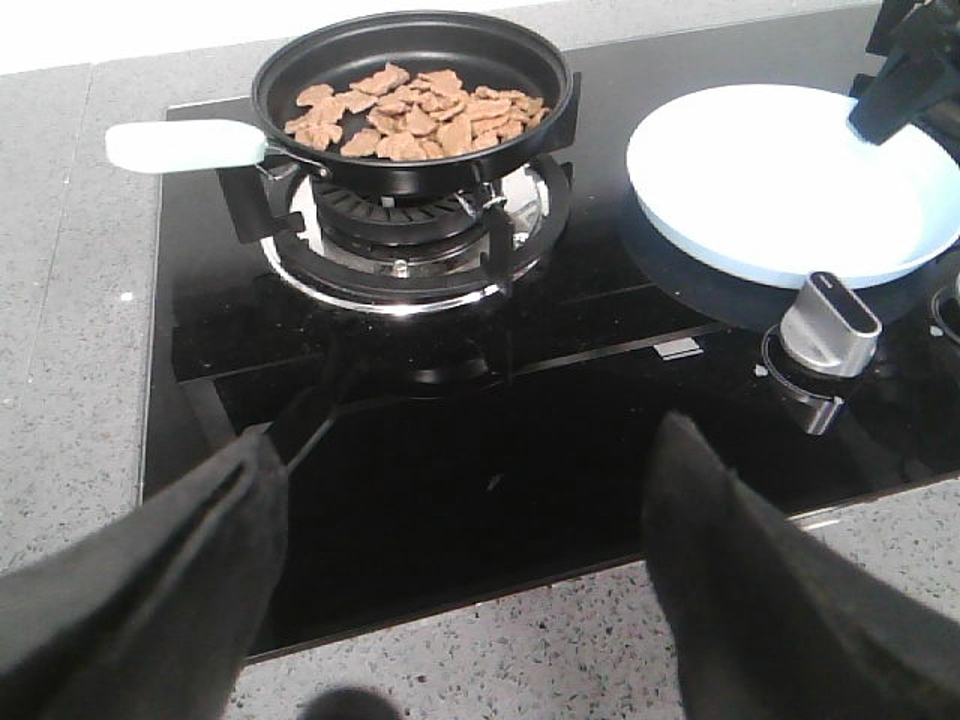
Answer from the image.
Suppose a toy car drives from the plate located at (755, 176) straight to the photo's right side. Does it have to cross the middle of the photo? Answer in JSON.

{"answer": "no"}

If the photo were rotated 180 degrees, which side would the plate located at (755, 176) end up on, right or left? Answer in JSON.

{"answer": "left"}

